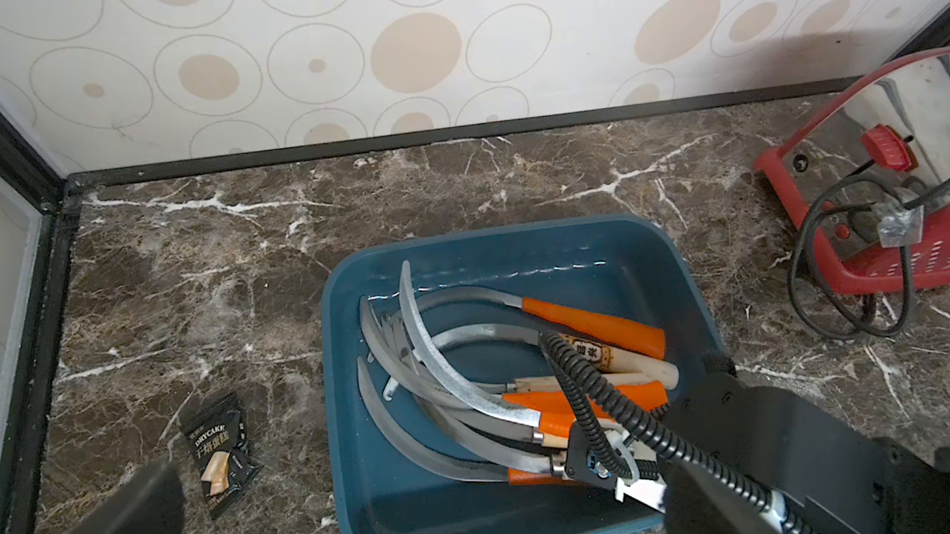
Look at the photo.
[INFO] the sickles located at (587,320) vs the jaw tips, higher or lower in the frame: Higher
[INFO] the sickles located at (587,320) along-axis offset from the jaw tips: 13.2 in
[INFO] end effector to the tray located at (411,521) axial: 7.6 in
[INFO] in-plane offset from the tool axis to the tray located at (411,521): Left 0.4 in; down 12.4 in
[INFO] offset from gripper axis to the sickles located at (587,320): Right 6.5 in; down 9.1 in
